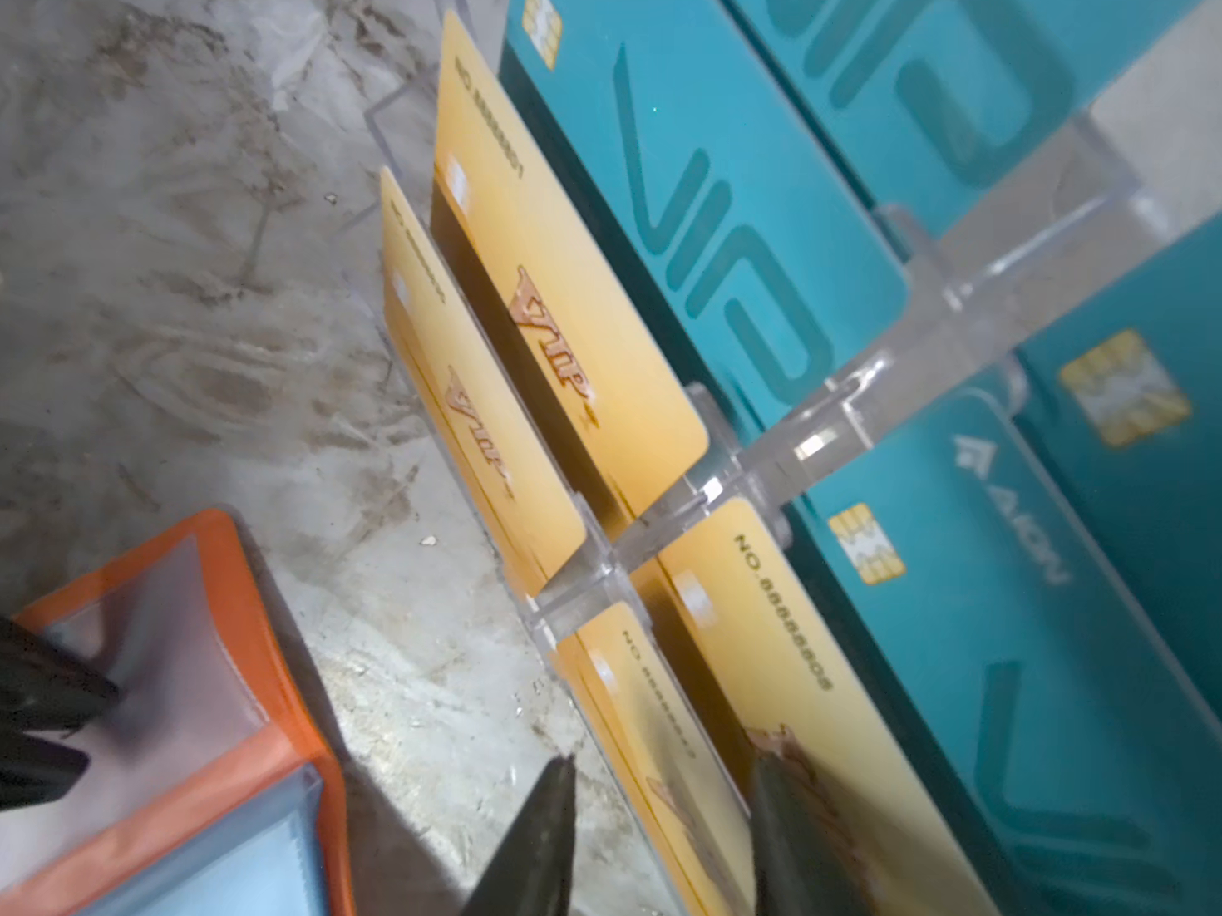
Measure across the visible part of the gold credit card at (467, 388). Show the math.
Real size ~ 8.5 cm
Edge pixels: (383, 216), (557, 571)
Size in pixels = sqrt((557 - 383)**2 + (571 - 216)**2) = 395 px
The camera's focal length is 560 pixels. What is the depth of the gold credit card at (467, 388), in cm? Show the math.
Depth = focal length * real size / size in pixels = 560 * 8.5 / 395 = 12.1 cm
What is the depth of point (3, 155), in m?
0.175
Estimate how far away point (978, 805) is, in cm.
8.2
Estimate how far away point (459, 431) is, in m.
0.142
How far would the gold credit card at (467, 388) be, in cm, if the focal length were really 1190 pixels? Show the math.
Depth = focal length * real size / size in pixels = 1190 * 8.5 / 395 = 25.6 cm
